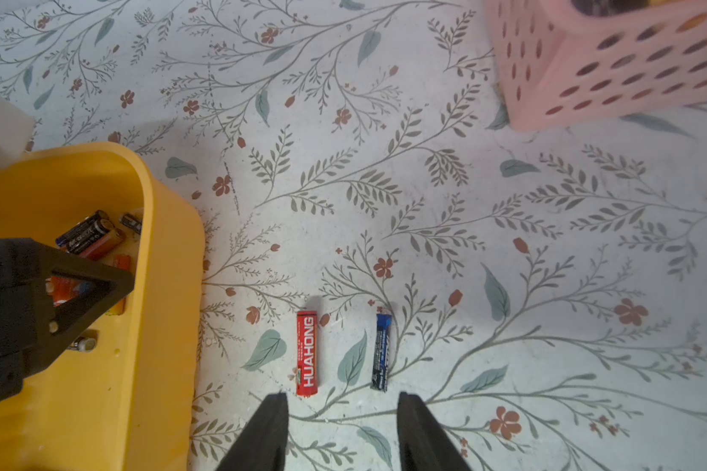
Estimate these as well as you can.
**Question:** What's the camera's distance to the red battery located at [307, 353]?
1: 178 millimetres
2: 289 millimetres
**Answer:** 1

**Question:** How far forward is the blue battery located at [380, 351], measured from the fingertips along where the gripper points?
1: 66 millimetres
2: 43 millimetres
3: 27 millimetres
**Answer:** 1

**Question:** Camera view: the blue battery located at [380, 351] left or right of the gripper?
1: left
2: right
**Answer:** 2

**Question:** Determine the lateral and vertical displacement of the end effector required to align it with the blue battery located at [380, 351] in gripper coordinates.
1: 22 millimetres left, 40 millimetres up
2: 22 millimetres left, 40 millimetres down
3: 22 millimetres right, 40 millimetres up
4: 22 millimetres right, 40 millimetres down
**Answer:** 4

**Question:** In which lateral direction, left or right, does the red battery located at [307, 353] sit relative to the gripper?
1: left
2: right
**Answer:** 1

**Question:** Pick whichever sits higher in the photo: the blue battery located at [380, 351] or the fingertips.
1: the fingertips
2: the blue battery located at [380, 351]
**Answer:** 2

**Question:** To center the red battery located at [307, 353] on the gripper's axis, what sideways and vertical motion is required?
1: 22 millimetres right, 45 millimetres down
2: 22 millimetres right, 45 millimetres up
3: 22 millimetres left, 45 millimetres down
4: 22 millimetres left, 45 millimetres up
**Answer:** 3

